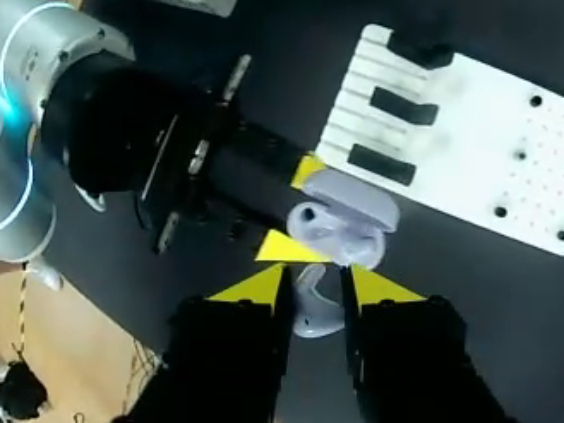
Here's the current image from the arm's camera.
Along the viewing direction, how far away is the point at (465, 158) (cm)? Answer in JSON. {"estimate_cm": 32.0}
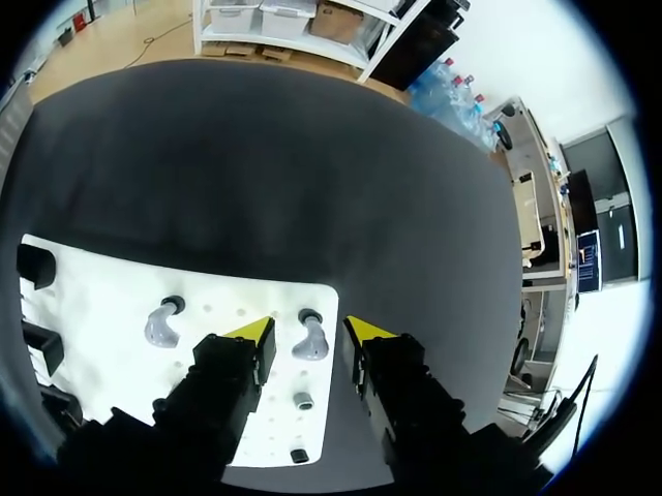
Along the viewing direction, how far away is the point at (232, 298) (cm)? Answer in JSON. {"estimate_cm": 11.1}
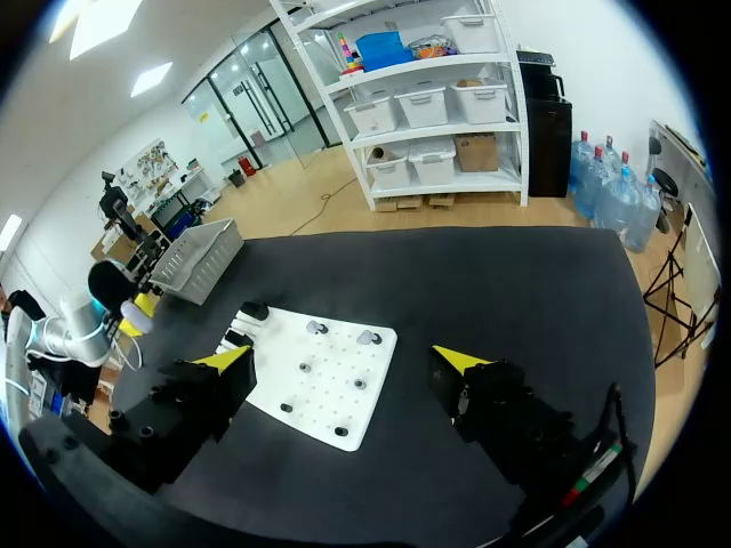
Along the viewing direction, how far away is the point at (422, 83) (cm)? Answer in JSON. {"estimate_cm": 122.9}
